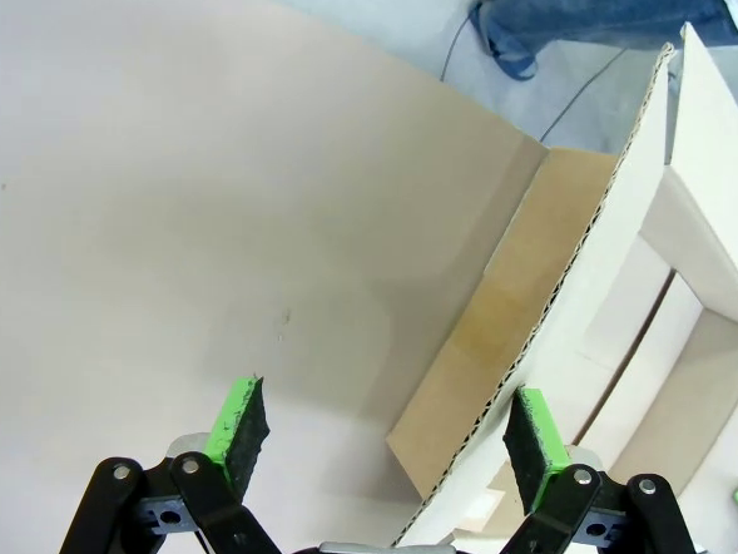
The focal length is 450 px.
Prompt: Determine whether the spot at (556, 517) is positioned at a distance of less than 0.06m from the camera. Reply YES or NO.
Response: NO

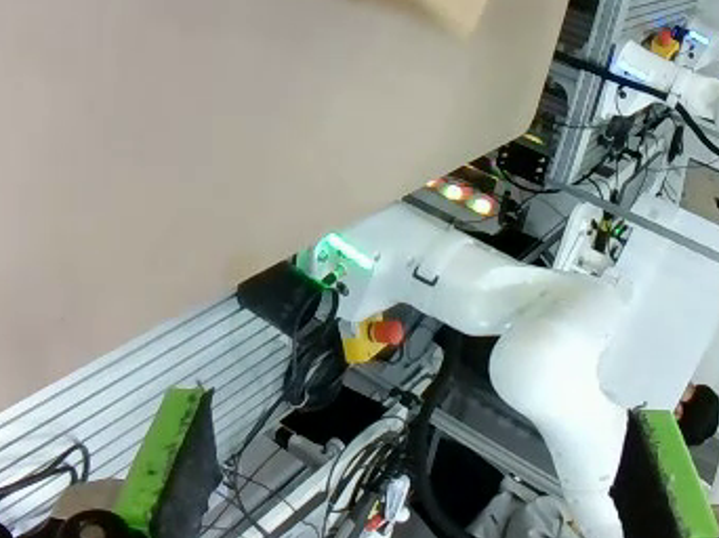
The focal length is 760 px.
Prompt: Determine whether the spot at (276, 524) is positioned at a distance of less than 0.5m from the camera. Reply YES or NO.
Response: NO

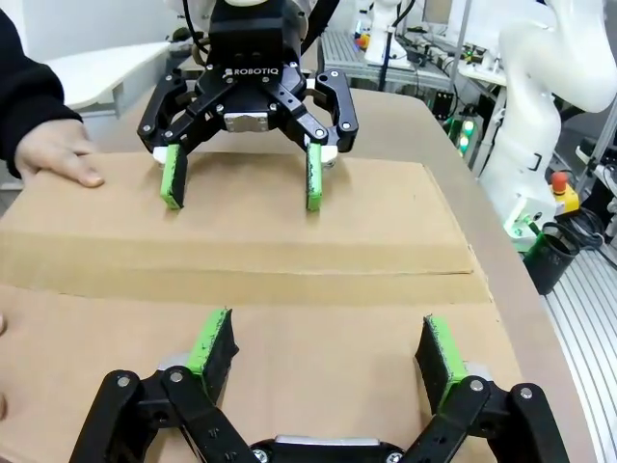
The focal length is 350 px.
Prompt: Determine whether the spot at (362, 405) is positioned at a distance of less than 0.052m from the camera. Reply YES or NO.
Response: NO

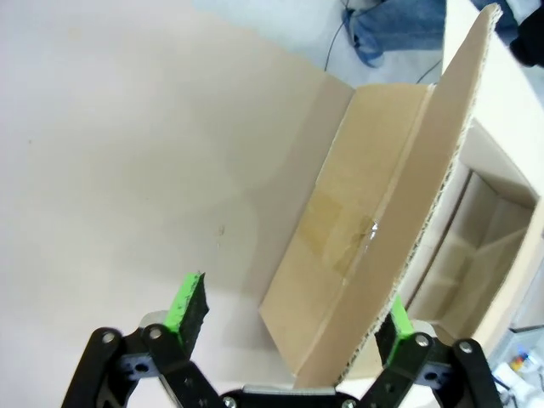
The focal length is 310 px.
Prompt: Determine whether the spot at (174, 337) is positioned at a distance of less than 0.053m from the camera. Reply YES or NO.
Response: NO

